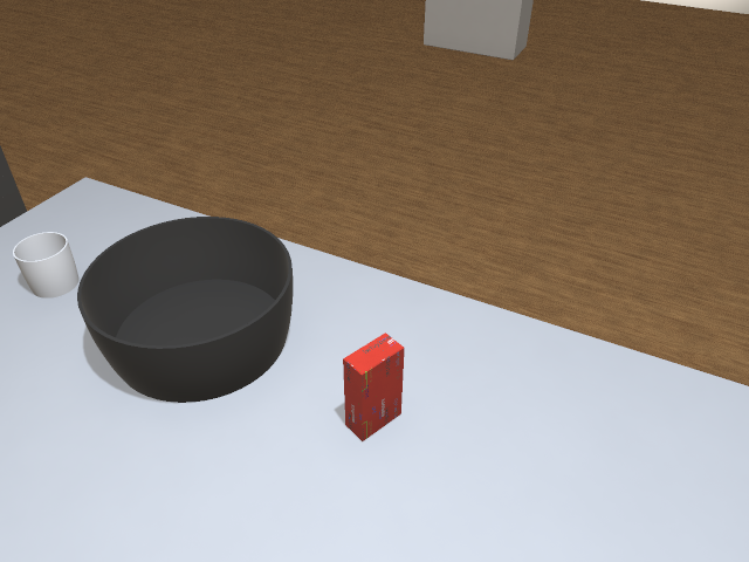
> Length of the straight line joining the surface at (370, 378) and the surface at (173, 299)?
26.6 centimetres
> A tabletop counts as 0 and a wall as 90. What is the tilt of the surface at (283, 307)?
86 deg
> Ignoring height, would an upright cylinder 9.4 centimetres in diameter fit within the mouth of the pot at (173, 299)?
Yes
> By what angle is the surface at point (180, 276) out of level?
76 deg
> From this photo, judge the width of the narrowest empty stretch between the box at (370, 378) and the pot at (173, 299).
8.4 centimetres
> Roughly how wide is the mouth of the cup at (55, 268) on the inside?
4.8 centimetres
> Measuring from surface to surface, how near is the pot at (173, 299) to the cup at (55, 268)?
7.2 centimetres
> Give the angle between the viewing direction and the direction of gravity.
51 deg
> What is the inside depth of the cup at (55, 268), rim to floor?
4.2 centimetres
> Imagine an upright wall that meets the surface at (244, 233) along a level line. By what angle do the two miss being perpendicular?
88 deg
